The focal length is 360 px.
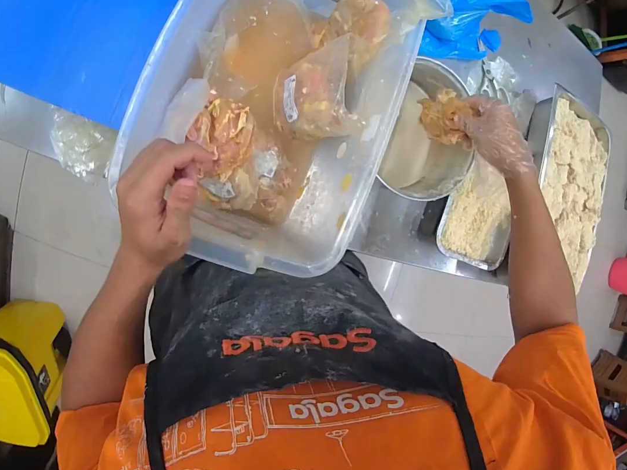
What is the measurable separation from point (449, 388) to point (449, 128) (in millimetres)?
400

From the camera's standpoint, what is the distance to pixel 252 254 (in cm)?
39.8

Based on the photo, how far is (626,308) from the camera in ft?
7.103

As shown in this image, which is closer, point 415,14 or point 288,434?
point 288,434

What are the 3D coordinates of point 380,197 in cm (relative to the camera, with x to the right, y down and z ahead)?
(12.3, -7.0, 65.8)

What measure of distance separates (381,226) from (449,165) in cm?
17.3

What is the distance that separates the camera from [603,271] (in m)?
2.101

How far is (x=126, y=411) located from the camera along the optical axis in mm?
224

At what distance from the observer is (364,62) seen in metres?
0.451

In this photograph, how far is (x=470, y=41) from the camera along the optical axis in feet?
2.098

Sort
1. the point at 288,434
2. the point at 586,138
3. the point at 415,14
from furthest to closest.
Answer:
the point at 586,138
the point at 415,14
the point at 288,434

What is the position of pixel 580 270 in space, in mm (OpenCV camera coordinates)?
(680, 116, 739)

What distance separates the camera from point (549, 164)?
26.36 inches

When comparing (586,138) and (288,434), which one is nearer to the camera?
(288,434)

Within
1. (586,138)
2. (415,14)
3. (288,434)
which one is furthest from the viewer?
(586,138)

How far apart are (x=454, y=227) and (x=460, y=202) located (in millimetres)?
51

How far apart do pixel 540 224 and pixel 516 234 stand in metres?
0.040

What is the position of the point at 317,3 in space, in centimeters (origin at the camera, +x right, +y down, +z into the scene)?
(0.0, -39.4, 52.6)

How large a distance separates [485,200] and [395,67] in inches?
16.03

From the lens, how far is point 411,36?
394mm

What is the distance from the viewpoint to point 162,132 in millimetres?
411

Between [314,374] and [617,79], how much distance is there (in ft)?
8.966
